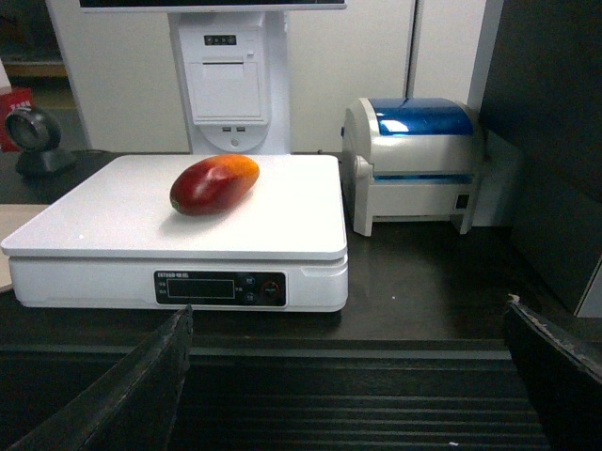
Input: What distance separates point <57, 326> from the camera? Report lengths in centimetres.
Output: About 39.9 cm
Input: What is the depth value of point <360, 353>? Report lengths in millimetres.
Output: About 395 mm
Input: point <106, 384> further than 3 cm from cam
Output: Yes
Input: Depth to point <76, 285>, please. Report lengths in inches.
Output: About 15.2 in
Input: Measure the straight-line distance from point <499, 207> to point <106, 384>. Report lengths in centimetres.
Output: About 58.0 cm
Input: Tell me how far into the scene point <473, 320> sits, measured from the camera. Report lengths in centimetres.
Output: About 41.0 cm
